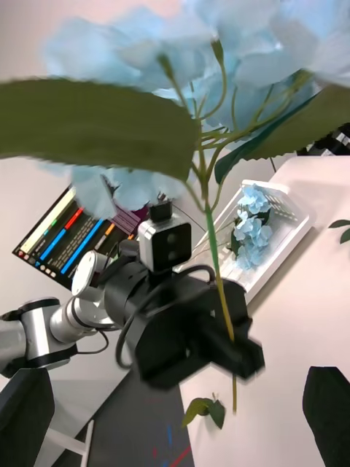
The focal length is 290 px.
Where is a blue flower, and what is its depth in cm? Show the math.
Position in the image: (255, 201)
Edges: (243, 191), (264, 212)
Size in the image = √((264 − 243)² + (212 − 191)²) = 30 px
Actual size ≈ 8.2 cm
Distance from the camera = focal length × actual size / size in the image = 290 × 8.2 / 30 = 79.3 cm
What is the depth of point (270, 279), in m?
0.694
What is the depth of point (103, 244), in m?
2.188
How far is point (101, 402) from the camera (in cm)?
296.2
